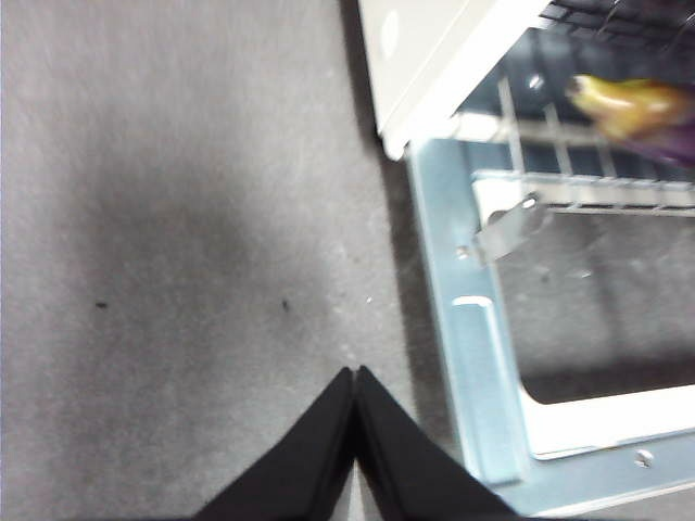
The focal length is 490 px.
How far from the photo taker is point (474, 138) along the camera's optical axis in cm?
23.8

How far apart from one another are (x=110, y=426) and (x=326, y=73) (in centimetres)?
20.5

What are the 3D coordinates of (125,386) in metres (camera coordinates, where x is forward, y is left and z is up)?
(0.193, 0.090, -0.049)

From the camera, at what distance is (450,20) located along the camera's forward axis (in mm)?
178

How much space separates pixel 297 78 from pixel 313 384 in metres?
0.163

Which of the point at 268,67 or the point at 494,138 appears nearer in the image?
the point at 494,138

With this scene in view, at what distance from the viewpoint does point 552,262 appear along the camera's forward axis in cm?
28.4

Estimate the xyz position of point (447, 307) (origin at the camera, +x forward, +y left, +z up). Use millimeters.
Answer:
(203, -38, -19)

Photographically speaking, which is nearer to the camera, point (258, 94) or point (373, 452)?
point (373, 452)

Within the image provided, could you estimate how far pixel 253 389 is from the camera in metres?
0.208

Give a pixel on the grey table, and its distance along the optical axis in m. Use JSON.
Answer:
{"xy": [164, 271], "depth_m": 0.213}

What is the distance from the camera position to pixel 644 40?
0.330 m

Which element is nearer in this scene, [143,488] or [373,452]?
[373,452]

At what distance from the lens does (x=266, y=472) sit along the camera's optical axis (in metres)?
0.078

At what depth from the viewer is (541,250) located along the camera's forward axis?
284 mm

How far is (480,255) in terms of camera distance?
8.50 inches

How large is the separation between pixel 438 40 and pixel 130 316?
6.41 inches

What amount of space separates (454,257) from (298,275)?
0.073m
